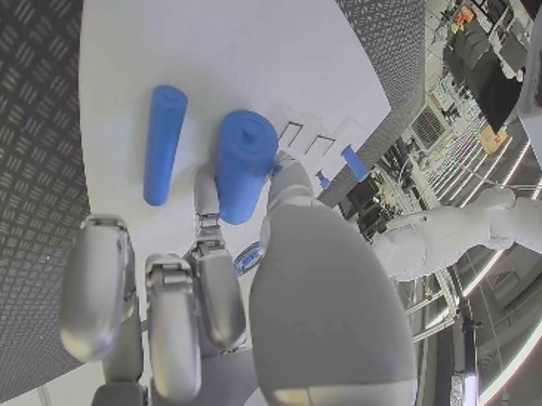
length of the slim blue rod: 49 millimetres
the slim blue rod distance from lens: 77 millimetres
